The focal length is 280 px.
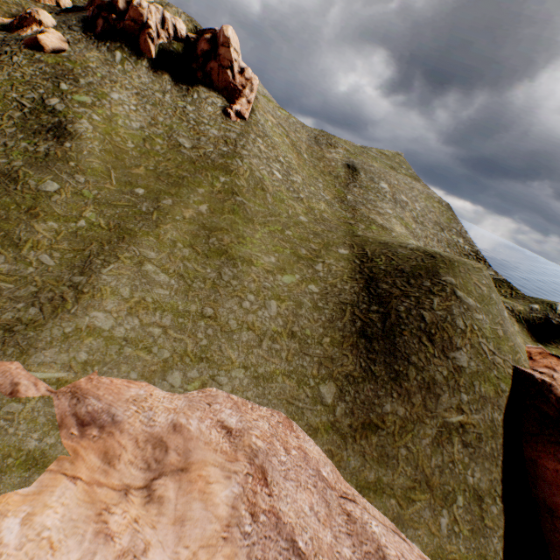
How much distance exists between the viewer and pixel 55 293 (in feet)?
56.9

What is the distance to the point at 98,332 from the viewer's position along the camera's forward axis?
16.5m

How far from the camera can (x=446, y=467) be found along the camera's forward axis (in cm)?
1831

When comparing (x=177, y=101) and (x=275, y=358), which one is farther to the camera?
(x=177, y=101)

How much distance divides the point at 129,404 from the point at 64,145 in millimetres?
24446

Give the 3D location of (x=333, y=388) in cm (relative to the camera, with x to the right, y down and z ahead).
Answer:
(383, 775, 1992)

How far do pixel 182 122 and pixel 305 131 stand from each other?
33.5 m

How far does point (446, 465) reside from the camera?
18.4 meters

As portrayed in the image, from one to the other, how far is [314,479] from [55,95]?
41521 mm

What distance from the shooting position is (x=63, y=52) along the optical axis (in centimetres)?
3291

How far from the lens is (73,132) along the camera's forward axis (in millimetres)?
26328

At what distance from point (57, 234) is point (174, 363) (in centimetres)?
1320

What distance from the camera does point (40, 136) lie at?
1004 inches

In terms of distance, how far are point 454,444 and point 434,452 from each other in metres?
1.83

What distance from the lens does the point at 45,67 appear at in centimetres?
3067

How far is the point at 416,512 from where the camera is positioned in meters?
16.5

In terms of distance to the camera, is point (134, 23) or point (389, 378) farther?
point (134, 23)

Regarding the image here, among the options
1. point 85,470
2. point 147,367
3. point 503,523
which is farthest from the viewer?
point 503,523

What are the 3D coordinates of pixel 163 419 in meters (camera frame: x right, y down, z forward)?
(-6.08, 7.26, 14.57)

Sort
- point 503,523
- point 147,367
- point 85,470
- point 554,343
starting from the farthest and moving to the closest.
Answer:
point 554,343 > point 503,523 > point 147,367 > point 85,470

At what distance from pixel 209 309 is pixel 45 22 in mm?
44098

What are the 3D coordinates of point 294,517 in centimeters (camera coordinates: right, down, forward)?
(69, 1129, 1330)

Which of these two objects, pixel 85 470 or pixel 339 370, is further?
pixel 339 370
